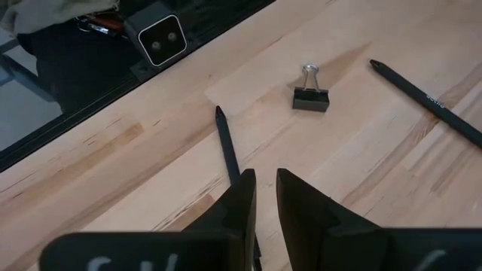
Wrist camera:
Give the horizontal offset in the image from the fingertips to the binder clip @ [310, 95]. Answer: Right 51 millimetres.
